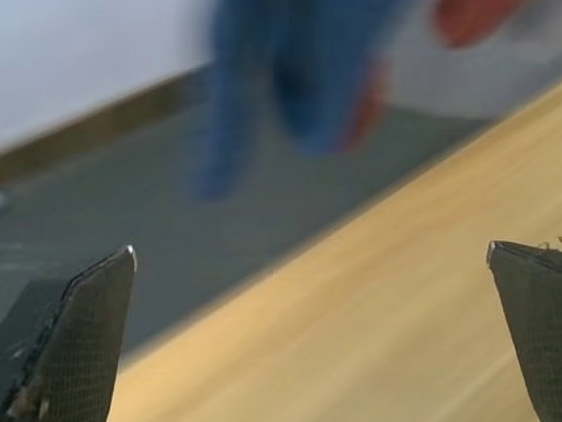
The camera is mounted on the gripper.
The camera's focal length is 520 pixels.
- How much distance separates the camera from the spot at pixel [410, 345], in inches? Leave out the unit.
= 8.9
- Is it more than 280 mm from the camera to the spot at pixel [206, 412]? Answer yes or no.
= No
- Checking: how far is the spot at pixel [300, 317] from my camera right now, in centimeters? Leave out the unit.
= 23.5
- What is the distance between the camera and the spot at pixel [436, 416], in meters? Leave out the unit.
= 0.208
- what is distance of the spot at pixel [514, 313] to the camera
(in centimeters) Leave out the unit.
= 9.7
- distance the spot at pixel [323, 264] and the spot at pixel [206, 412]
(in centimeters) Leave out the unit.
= 8.6
